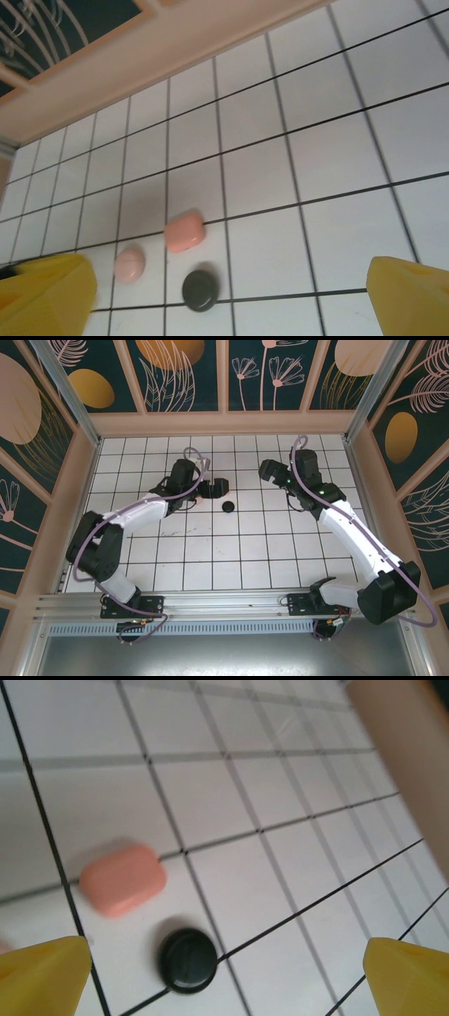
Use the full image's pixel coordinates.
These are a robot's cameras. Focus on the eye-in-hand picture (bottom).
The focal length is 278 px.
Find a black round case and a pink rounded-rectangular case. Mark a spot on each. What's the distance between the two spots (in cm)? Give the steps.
Black round case: pixel (187, 960), depth ≈ 20.7 cm
Pink rounded-rectangular case: pixel (122, 879), depth ≈ 20.1 cm
Gap across the image ≈ 7.7 cm
Depth gap = 20.7 − 20.1 = 0.6 cm
Total distance = √(gap across the image² + depth gap²) = √(7.7² + 0.6²) = 7.7 cm
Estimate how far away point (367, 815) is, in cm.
45.6
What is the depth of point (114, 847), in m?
0.226
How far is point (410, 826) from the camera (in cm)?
52.2
